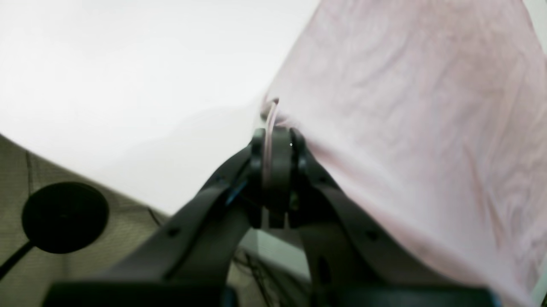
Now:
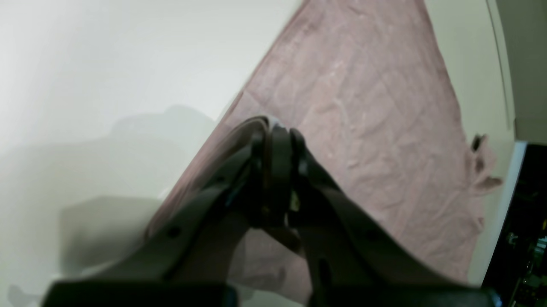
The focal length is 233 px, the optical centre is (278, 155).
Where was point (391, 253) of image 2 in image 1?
on the gripper
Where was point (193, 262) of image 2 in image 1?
on the gripper
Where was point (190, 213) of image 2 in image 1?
on the gripper
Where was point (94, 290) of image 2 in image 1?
on the gripper
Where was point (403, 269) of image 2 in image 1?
on the gripper
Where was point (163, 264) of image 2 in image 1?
on the gripper
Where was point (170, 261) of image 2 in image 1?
on the gripper
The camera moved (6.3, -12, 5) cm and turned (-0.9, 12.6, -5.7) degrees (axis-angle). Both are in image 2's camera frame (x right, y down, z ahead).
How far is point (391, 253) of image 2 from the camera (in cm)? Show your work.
Match in image 1: it moves with the camera, so can't triangulate
Depth by eye ≈ 5.8 cm
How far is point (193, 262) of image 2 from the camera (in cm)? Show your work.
Match in image 1: it moves with the camera, so can't triangulate
Depth by eye ≈ 5.7 cm
